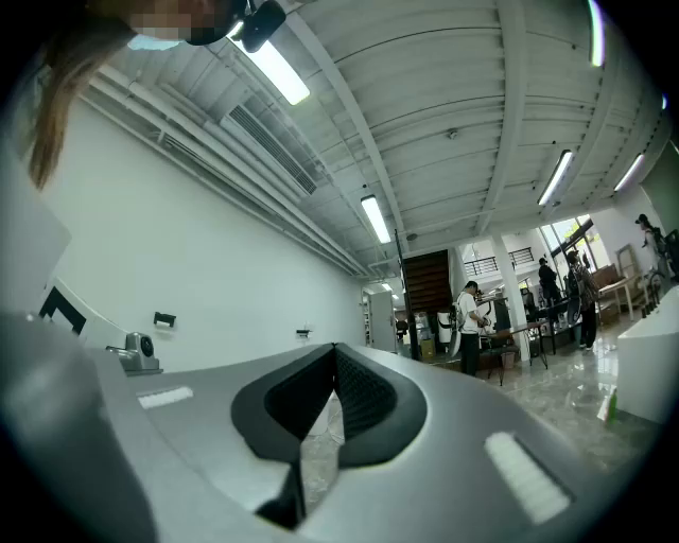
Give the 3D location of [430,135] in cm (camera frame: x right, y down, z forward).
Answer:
(98.0, -137.2, 123.3)

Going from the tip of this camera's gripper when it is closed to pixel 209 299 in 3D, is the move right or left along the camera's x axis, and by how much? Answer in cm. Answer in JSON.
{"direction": "left", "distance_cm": 117.9}

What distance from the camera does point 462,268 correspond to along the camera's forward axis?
285.1 cm

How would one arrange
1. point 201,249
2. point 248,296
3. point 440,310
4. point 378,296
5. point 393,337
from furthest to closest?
point 378,296, point 393,337, point 440,310, point 248,296, point 201,249

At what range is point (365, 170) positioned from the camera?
5.666ft

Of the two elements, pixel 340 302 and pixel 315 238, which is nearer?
pixel 315 238

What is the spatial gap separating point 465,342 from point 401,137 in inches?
110.29

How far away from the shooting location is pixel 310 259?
283.1 cm

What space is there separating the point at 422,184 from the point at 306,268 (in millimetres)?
2196

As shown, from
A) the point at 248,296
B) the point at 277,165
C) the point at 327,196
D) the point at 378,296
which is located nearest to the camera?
the point at 277,165

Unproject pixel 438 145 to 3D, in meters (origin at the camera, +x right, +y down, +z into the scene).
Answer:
(1.137, -1.341, 1.331)

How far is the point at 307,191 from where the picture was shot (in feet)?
5.675

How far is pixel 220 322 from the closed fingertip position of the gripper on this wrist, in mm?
1679

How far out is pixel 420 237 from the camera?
316.0cm

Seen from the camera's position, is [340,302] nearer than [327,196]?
No

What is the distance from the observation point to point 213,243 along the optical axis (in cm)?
139.4

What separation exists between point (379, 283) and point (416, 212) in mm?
2602

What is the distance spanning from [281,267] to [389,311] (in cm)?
369.1

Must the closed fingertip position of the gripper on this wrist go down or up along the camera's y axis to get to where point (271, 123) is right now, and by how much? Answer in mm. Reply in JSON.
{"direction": "up", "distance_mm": 1412}

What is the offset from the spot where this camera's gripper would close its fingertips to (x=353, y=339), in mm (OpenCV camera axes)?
(421, 1656, 3401)

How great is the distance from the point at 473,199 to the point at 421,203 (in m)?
0.959

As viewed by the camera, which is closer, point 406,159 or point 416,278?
point 406,159

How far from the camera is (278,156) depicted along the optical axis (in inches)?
53.01

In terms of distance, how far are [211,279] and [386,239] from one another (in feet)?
8.015

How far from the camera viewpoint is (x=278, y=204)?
186.0 centimetres

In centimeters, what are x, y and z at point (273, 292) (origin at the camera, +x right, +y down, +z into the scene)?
(-80.4, 32.6, 194.8)

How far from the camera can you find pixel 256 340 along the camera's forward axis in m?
1.562
